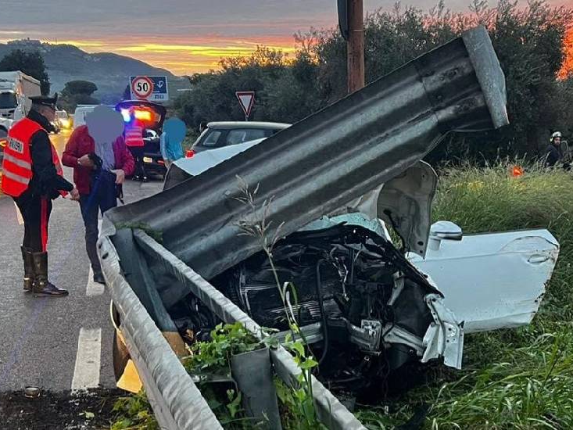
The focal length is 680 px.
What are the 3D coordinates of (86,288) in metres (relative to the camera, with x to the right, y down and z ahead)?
(-2.05, 0.76, 6.93)

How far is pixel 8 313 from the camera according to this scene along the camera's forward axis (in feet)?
20.0

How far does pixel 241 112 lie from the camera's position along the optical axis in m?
31.8

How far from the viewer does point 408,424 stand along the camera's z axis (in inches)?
120

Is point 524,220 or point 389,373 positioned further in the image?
point 524,220

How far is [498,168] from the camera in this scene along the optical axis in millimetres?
9698

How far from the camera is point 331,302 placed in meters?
3.69

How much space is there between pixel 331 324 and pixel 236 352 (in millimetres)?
1510

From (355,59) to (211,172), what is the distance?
17.4 ft

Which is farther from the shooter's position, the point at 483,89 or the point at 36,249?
the point at 36,249

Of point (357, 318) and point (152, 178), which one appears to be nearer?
point (357, 318)

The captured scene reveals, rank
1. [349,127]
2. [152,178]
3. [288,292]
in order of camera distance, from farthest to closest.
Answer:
[152,178] > [349,127] > [288,292]

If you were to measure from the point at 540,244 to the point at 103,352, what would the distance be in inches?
128

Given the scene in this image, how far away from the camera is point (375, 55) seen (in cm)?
1864

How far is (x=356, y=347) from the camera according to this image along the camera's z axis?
3658 millimetres

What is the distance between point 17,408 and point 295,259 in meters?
1.96

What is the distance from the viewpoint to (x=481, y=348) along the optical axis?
466cm

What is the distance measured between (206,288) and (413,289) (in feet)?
4.99

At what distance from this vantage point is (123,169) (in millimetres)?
7355

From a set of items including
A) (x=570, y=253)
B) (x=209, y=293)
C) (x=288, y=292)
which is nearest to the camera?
(x=209, y=293)

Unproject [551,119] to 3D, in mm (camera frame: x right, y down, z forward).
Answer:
(6885, -2489, 17870)

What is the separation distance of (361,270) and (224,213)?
846 millimetres

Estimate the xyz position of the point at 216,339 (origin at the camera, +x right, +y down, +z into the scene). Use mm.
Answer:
(-225, 403, 2195)
